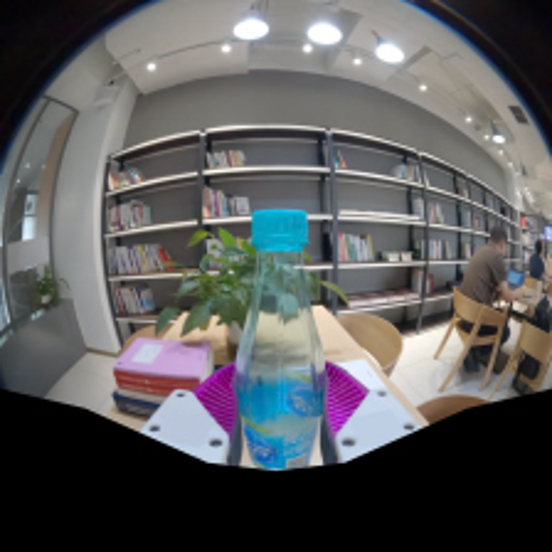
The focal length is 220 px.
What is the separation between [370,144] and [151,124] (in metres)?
2.390

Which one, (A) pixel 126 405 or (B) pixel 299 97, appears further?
(B) pixel 299 97

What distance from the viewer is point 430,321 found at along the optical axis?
6.983 feet

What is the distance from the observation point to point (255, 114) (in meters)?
1.732

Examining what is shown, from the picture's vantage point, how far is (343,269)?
207.6 centimetres

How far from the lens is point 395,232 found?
2.058 m

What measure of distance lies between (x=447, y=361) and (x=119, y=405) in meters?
2.212

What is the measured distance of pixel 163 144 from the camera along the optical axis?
150.4 centimetres

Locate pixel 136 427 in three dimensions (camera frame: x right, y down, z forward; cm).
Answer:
(-28.2, 30.6, 26.9)

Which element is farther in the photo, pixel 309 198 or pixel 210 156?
pixel 309 198

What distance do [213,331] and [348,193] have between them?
1.816 meters

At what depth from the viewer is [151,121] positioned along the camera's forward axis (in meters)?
1.606

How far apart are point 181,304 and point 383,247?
2.183 m

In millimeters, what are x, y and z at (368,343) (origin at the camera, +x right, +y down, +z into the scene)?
(393, 294, 835)

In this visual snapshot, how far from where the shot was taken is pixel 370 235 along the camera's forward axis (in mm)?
2039

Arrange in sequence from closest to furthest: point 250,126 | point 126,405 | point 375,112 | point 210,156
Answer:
point 126,405 → point 250,126 → point 210,156 → point 375,112

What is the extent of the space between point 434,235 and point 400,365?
1.683 m

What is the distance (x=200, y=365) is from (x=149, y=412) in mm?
170

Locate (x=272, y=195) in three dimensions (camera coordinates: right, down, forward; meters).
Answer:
(-0.044, -0.735, 1.903)

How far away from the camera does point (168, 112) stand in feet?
5.278

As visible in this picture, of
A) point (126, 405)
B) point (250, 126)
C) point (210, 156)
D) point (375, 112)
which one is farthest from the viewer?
point (375, 112)

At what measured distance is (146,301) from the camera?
1855 millimetres

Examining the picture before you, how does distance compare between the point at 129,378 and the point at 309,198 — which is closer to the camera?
the point at 129,378
